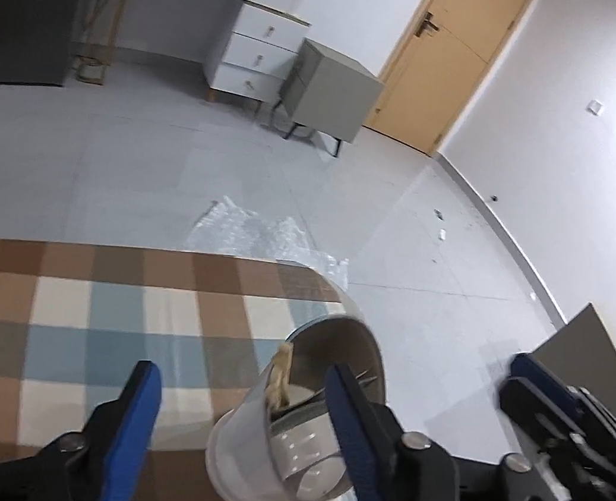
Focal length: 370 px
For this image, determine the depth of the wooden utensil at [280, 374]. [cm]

19.1cm

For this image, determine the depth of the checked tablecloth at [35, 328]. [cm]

28.3cm

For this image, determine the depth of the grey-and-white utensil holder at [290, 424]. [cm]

21.3cm

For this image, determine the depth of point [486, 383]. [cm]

120.7cm

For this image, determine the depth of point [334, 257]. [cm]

124.5cm

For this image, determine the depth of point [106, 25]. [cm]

144.1cm

